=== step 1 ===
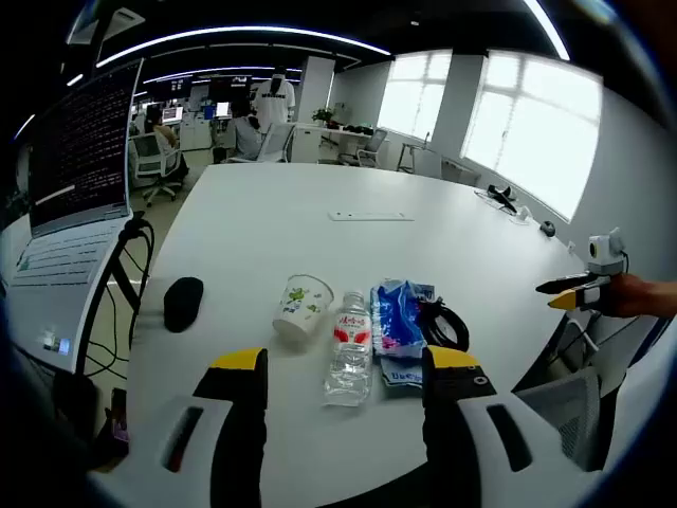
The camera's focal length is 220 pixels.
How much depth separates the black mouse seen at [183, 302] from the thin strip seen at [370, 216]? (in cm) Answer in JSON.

{"estimate_cm": 40.8}

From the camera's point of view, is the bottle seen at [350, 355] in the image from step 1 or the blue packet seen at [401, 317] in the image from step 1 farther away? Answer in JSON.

{"estimate": "blue packet"}

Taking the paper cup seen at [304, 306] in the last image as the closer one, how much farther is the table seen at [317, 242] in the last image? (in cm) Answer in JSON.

{"estimate_cm": 22.4}

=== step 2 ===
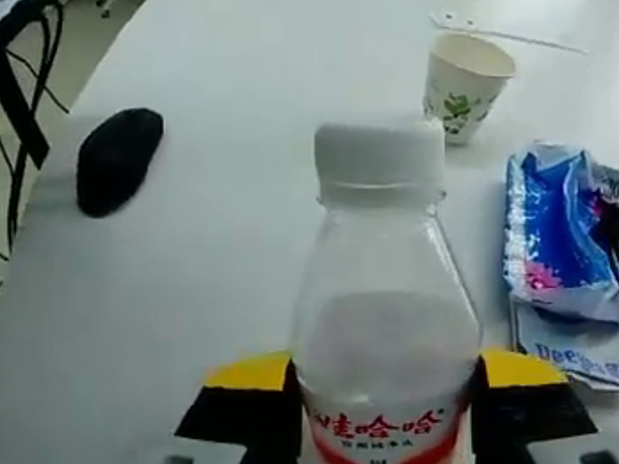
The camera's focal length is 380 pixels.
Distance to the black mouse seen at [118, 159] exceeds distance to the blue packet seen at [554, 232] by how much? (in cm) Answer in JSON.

{"estimate_cm": 4.2}

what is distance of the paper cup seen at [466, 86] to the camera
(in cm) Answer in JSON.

{"estimate_cm": 24.8}

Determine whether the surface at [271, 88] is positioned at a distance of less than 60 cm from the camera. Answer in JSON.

{"estimate": true}

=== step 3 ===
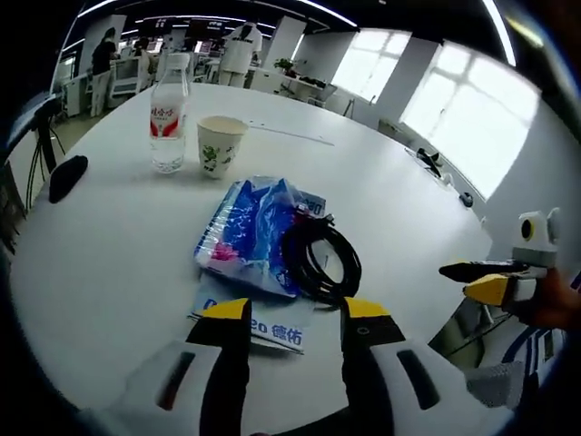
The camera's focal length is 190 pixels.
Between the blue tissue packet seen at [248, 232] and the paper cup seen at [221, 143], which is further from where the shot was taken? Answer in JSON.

{"estimate": "paper cup"}

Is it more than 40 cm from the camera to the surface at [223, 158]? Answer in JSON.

{"estimate": false}

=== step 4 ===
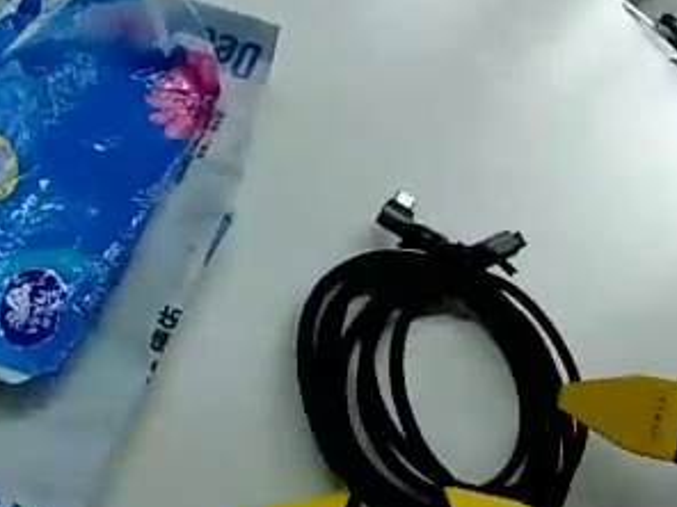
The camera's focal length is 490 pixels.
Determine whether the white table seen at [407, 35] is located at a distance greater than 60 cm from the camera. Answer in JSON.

{"estimate": false}

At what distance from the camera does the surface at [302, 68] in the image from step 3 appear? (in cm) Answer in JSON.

{"estimate_cm": 472.2}

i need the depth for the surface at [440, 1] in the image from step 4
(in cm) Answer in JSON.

{"estimate_cm": 36.0}

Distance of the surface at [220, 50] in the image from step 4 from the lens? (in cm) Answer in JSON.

{"estimate_cm": 18.0}

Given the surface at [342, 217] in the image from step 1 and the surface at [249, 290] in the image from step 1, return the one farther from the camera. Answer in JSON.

{"estimate": "surface at [342, 217] in the image from step 1"}

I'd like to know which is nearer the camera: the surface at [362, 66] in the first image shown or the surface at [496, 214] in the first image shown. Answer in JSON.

{"estimate": "surface at [496, 214] in the first image shown"}

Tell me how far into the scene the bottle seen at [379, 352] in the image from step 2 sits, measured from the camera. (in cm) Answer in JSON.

{"estimate_cm": 8.0}

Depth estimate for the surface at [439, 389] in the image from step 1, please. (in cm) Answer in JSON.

{"estimate_cm": 7.0}

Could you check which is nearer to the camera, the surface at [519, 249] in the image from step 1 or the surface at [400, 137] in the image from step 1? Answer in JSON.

{"estimate": "surface at [519, 249] in the image from step 1"}

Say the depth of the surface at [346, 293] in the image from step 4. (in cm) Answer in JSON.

{"estimate_cm": 15.8}

